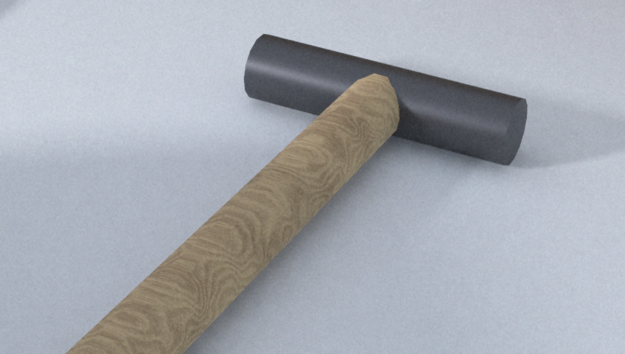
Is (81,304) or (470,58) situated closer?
(81,304)

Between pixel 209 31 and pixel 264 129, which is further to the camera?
pixel 209 31

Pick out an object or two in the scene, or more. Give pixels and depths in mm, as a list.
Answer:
- hammer (301, 179): 564 mm

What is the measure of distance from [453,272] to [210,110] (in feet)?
0.468

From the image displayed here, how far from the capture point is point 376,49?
71.3cm

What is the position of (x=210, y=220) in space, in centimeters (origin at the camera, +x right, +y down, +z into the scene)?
(-3.4, 1.4, 53.7)

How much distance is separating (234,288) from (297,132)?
135mm

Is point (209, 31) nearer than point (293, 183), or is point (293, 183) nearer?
point (293, 183)

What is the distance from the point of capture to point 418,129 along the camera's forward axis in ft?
2.057

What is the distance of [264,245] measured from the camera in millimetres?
537

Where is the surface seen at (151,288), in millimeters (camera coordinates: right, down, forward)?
(-49, 34, 497)

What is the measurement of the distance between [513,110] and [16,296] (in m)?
0.200

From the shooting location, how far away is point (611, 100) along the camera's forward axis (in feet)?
2.235

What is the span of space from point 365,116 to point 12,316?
6.21 inches

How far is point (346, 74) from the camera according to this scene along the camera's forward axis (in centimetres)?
63.6

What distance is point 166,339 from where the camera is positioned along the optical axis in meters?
0.486

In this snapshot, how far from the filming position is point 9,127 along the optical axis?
0.634 metres

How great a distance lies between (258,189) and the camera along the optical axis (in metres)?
0.552
